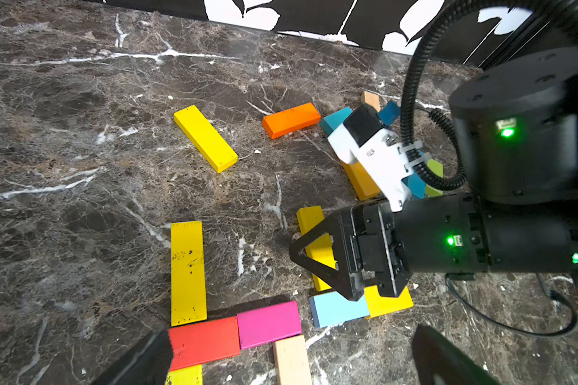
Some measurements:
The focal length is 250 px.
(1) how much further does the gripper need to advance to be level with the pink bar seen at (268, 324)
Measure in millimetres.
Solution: Estimated 97 millimetres.
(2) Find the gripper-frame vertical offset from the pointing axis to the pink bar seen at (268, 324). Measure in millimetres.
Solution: The gripper should go 120 millimetres down.
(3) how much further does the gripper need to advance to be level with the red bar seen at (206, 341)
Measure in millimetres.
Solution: Estimated 78 millimetres.
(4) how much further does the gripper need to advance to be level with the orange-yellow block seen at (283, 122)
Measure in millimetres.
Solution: Estimated 302 millimetres.
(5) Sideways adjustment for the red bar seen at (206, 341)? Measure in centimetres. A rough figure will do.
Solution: About 7 centimetres to the left, I think.
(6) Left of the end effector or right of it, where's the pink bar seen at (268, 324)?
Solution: The pink bar seen at (268, 324)? left.
